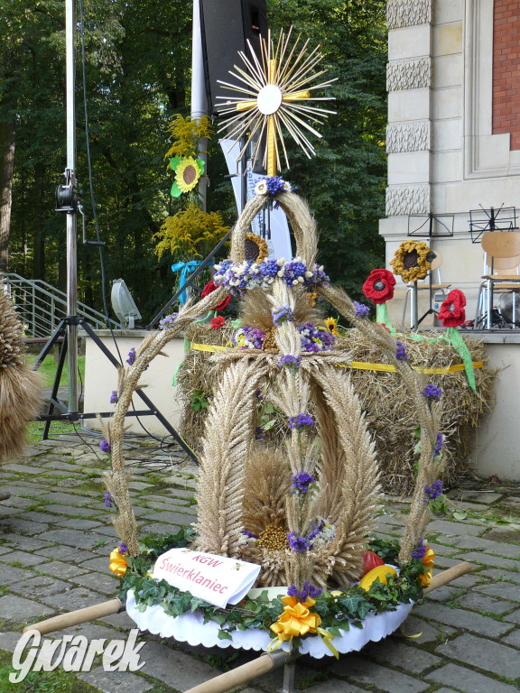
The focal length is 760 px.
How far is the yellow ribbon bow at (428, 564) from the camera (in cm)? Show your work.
Edges: (429, 546), (423, 588)
Actual size ~ 17.8 cm
Apparent size = sqrt((429 - 423)**2 + (588 - 546)**2) = 42 px
Depth = focal length * actual size / apparent size = 760 * 17.8 / 42 = 322.1 cm
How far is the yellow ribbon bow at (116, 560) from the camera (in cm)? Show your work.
Edges: (119, 546), (117, 576)
Actual size ~ 12.7 cm
Apparent size = sqrt((119 - 117)**2 + (576 - 546)**2) = 30 px
Depth = focal length * actual size / apparent size = 760 * 12.7 / 30 = 321.7 cm
